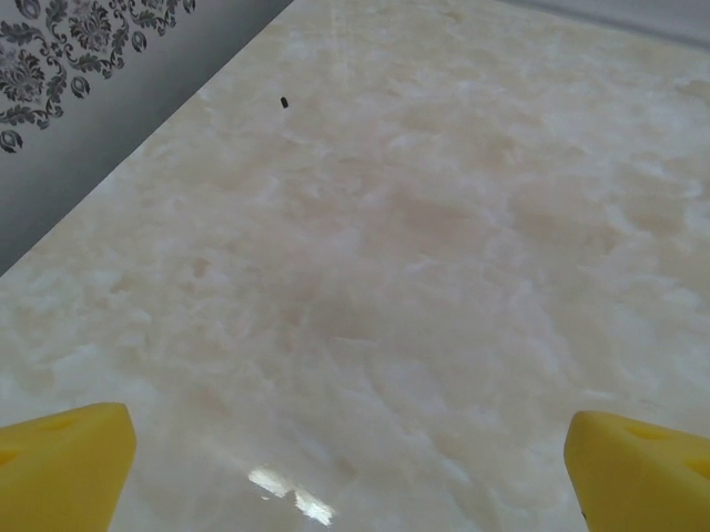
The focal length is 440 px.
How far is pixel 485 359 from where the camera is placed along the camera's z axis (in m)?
0.24

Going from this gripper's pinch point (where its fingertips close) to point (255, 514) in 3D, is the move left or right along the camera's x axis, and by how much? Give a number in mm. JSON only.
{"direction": "left", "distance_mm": 44}

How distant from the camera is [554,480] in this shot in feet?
0.68

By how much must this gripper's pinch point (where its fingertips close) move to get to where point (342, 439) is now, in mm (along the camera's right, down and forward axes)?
(-4, 51, 125)

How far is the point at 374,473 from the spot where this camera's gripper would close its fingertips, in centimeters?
13.4

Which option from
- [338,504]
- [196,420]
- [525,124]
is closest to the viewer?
[338,504]

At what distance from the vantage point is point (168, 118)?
375mm

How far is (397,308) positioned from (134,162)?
22.1 centimetres

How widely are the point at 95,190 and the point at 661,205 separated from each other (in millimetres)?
390

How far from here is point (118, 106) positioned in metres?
0.34

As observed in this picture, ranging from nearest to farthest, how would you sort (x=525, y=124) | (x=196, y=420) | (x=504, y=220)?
(x=196, y=420) → (x=504, y=220) → (x=525, y=124)

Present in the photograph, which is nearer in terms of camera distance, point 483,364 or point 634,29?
point 483,364

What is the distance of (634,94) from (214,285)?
1.165 ft

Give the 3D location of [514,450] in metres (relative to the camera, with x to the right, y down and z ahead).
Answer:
(0.082, 0.089, 0.214)

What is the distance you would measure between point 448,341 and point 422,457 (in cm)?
6.3

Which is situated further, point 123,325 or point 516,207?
point 516,207

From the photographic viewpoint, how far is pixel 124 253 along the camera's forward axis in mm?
279

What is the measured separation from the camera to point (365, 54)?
0.38m

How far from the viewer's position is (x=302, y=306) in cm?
25.7

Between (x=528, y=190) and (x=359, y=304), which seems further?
(x=528, y=190)

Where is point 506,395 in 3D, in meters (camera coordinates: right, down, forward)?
(0.083, 0.066, 0.228)

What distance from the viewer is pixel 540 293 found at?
10.14 inches

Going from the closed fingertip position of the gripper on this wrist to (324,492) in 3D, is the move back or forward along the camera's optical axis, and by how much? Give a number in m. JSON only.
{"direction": "forward", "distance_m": 0.113}

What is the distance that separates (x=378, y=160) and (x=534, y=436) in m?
0.20

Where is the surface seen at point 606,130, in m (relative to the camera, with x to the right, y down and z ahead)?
(0.196, -0.106, 0.327)

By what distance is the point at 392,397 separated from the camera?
22.9cm

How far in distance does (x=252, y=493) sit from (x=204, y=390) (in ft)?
0.19
